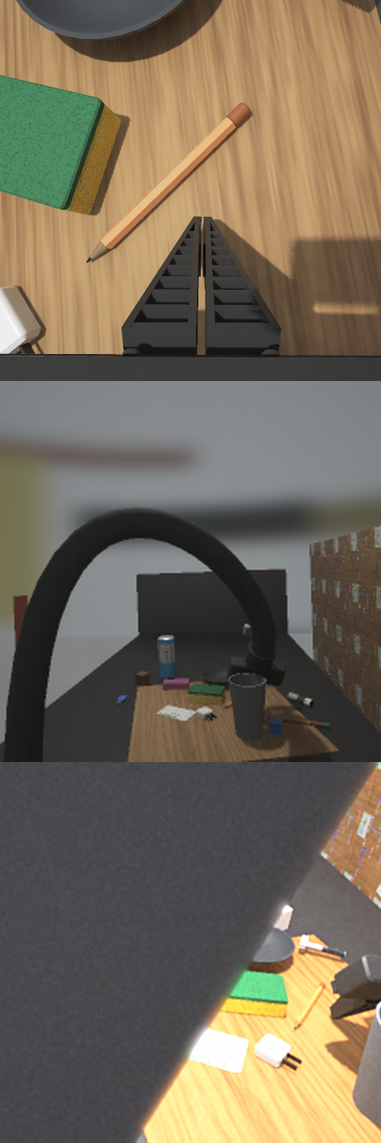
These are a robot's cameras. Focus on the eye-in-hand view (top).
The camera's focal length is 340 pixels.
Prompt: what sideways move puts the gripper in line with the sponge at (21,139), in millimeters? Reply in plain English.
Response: With respect to the gripper tips, the lateral displacement of the sponge at (21,139) is 92 millimeters left.

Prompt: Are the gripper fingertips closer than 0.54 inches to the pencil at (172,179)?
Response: No

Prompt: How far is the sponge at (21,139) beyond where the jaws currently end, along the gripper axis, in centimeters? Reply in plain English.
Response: Along where the gripper points, the separation between its tips and the sponge at (21,139) is 1.8 centimeters.

